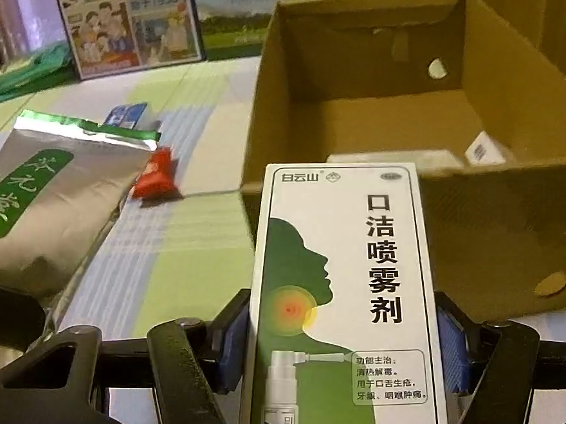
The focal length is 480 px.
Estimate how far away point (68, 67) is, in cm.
68.4
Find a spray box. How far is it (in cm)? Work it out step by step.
Pixel: (344, 335)
Endpoints: (251, 293), (435, 305)
Apparent size = √((435 − 251)² + (305 − 293)²) = 184 px
True size ≈ 5.0 cm
Distance from the camera = focal length × true size ÷ apparent size = 480 × 5.0 ÷ 184 = 13.0 cm
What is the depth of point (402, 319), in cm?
12.3
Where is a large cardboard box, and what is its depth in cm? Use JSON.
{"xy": [344, 82], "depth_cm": 55.0}
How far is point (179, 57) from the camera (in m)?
0.693
